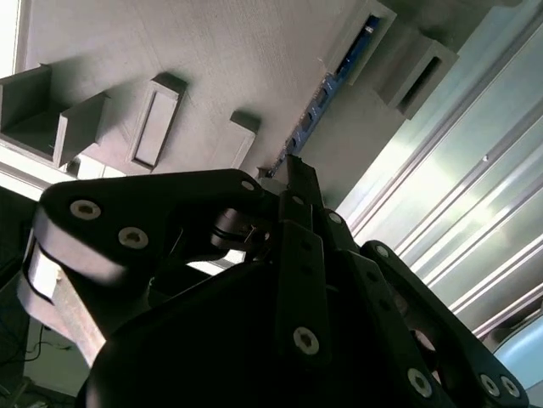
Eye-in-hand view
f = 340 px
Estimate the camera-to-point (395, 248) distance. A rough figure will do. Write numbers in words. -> twenty-five centimetres
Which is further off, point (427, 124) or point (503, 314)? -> point (503, 314)
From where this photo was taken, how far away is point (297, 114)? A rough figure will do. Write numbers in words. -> twenty centimetres
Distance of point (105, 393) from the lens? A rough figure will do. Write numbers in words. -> five centimetres
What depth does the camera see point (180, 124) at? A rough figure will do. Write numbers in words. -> twenty centimetres
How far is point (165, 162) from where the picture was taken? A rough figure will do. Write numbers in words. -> twenty-two centimetres
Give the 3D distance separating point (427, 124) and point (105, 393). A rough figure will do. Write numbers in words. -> twenty-one centimetres
